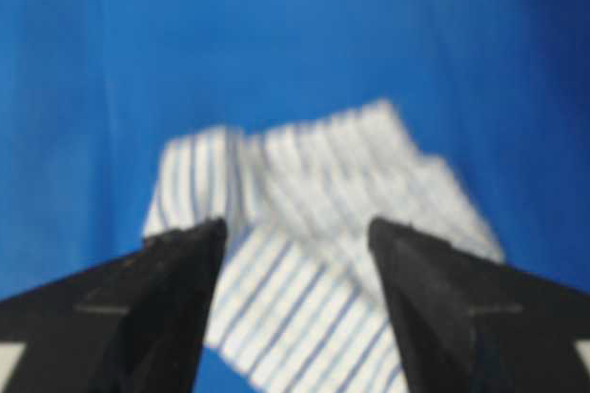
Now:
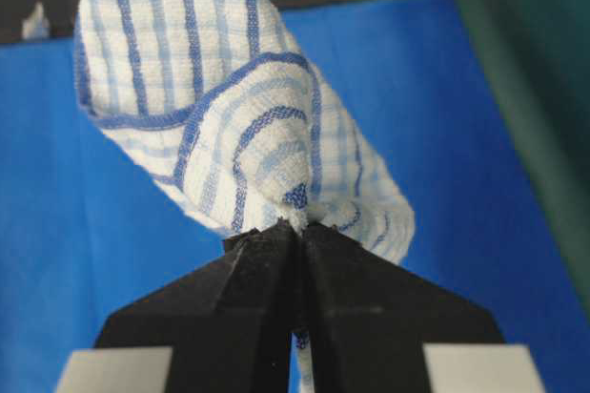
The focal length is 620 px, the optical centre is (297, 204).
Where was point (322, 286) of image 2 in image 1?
on the gripper
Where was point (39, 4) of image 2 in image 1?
out of view
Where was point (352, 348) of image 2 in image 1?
on the gripper
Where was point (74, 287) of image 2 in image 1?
[92, 182]
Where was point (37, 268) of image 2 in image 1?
[50, 158]
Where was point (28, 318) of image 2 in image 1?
[36, 214]
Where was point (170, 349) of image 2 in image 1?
on the gripper
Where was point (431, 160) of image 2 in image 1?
[526, 57]
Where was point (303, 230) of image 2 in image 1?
on the gripper
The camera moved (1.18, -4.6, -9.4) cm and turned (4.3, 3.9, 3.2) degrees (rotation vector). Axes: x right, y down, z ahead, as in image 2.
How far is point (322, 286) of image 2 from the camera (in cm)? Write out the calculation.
Match in image 1: it moves with the camera, so can't triangulate
Depth: about 10.4 cm
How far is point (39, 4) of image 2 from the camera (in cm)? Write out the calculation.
Match in image 1: out of view, so can't triangulate
Depth: about 64.3 cm
